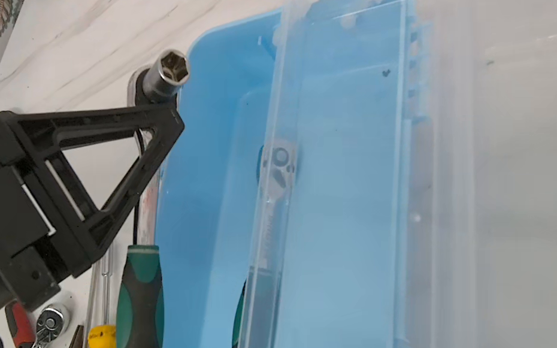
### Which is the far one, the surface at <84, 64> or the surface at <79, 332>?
the surface at <84, 64>

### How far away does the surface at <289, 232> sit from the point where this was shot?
about 28.8 centimetres

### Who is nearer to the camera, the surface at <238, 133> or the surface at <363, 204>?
the surface at <363, 204>

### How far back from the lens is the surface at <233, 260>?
about 29.9 centimetres

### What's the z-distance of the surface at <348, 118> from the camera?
about 29.9 centimetres

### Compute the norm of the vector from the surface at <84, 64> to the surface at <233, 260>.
about 34.9 centimetres

